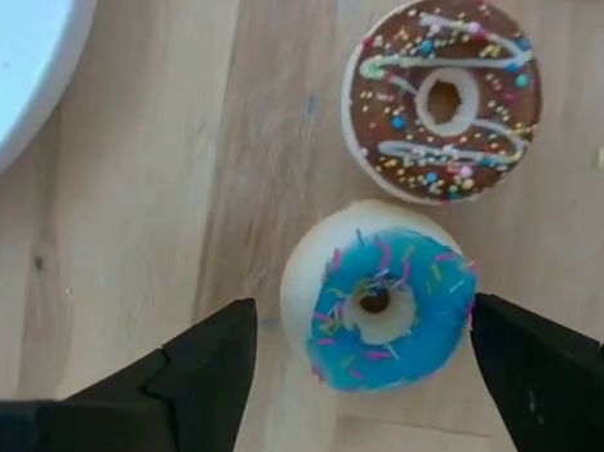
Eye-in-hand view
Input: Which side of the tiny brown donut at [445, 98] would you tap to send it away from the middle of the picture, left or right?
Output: left
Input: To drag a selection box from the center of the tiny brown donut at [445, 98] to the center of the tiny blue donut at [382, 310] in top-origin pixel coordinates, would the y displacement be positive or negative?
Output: positive
